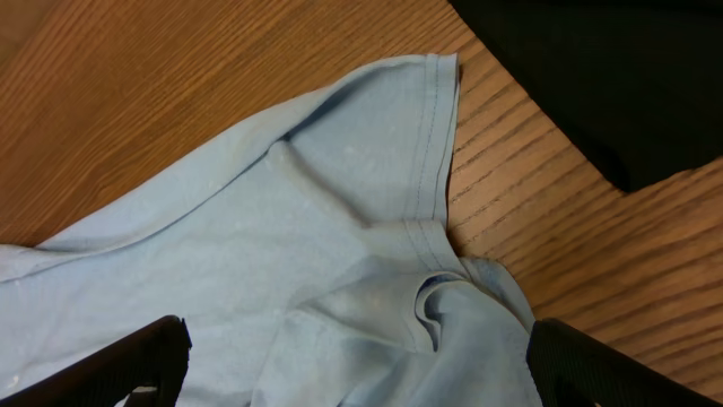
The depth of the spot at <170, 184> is 247mm.
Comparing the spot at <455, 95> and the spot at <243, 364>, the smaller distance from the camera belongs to the spot at <455, 95>.
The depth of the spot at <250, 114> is 233mm.
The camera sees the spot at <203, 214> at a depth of 239mm.
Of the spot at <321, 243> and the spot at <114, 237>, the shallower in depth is the spot at <321, 243>.
